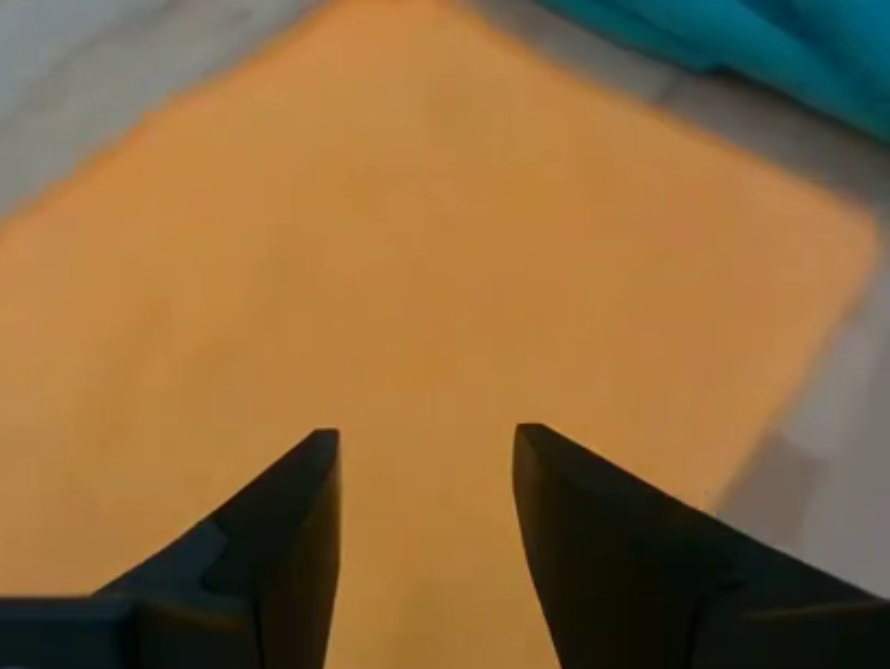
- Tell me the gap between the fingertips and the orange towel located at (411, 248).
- Around 10.2 cm, I'd say.
